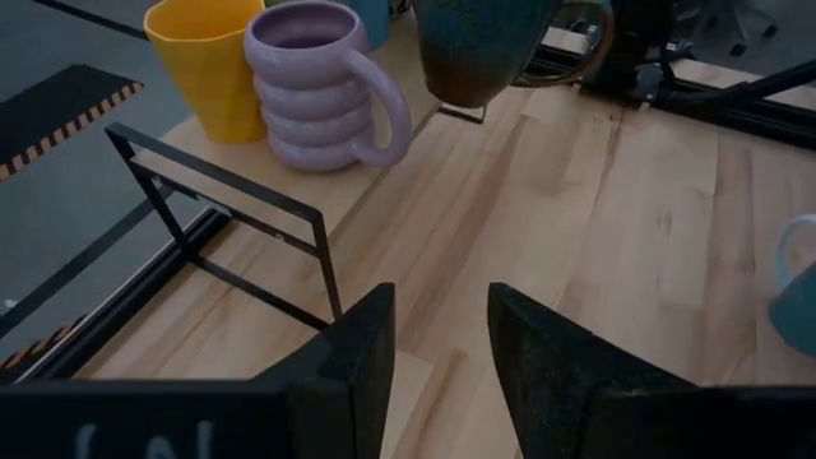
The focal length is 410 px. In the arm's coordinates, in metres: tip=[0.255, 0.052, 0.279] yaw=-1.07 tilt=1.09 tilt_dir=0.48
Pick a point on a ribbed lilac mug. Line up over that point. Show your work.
Ribbed lilac mug: at (304, 38)
Going straight down, the gripper lands: below the picture
Error right in the picture ≈ -0.088 m
Error up in the picture ≈ 0.250 m
Picture right, in the arm's axes = (cos(yaw), sin(yaw)) = (cos(-1.07), sin(-1.07)) = (0.480, -0.877)
Picture up, in the arm's axes = (-sin(yaw), cos(yaw)) = (0.877, 0.480)
Move = error right × picture right + error up × picture up = -0.088 × (0.480, -0.877) + 0.250 × (0.877, 0.480) = (0.177, 0.197) m
Goal = tip + move = (0.255, 0.052) + (0.177, 0.197) = (0.432, 0.249) m
Distance to move = √(0.177² + 0.197²) = 0.265 m
Lined up before the move (within 0.02 m)? 0.265 ≥ 0.02, so no
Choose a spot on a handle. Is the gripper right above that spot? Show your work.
Handle: at (386, 157)
Going straight down, the gripper lands: below the picture
Error right in the picture ≈ -0.024 m
Error up in the picture ≈ 0.187 m
Picture right, in the arm's axes = (cos(yaw), sin(yaw)) = (cos(-1.07), sin(-1.07)) = (0.480, -0.877)
Picture up, in the arm's axes = (-sin(yaw), cos(yaw)) = (0.877, 0.480)
Move = error right × picture right + error up × picture up = -0.024 × (0.480, -0.877) + 0.187 × (0.877, 0.480) = (0.152, 0.111) m
Goal = tip + move = (0.255, 0.052) + (0.152, 0.111) = (0.407, 0.163) m
Distance to move = √(0.152² + 0.111²) = 0.188 m
Lined up (within 0.02 m)? 0.188 ≥ 0.02, so no
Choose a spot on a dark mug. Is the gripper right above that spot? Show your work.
Dark mug: at (480, 33)
Going straight down, the gripper lands: below the picture
Error right in the picture ≈ 0.037 m
Error up in the picture ≈ 0.230 m
Picture right, in the arm's axes = (cos(yaw), sin(yaw)) = (cos(-1.07), sin(-1.07)) = (0.480, -0.877)
Picture up, in the arm's axes = (-sin(yaw), cos(yaw)) = (0.877, 0.480)
Move = error right × picture right + error up × picture up = 0.037 × (0.480, -0.877) + 0.230 × (0.877, 0.480) = (0.219, 0.078) m
Goal = tip + move = (0.255, 0.052) + (0.219, 0.078) = (0.474, 0.130) m
Distance to move = √(0.219² + 0.078²) = 0.232 m
Lined up (within 0.02 m)? 0.232 ≥ 0.02, so no
